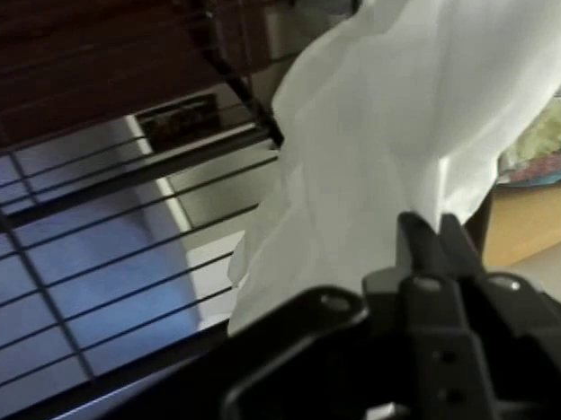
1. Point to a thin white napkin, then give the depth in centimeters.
column 426, row 74, 16.1 cm
